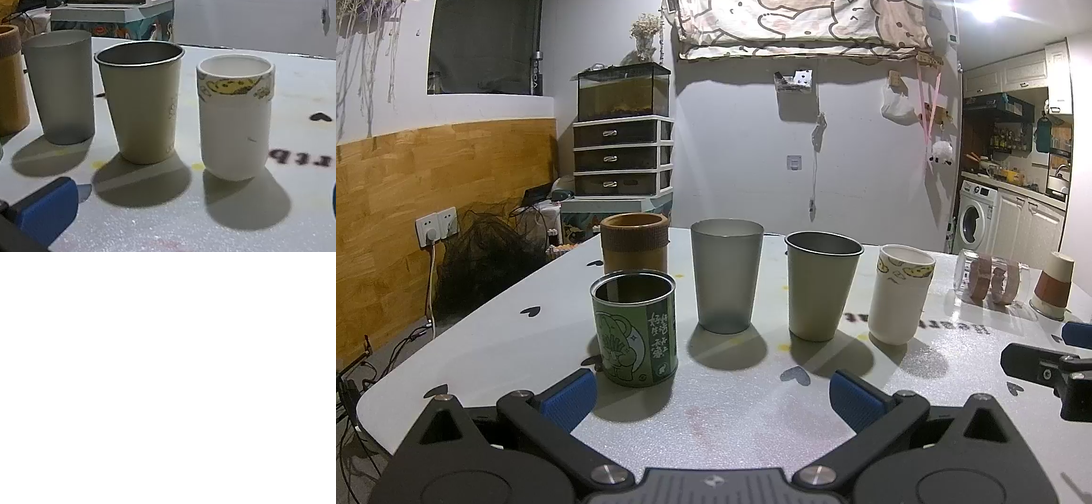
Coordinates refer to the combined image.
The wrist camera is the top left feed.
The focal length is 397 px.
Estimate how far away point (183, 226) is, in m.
0.285
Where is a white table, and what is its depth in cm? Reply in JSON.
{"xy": [307, 224], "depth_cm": 28.0}
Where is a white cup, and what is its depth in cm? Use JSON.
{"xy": [235, 115], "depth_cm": 30.6}
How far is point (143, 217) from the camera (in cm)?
29.4
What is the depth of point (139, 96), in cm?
33.8
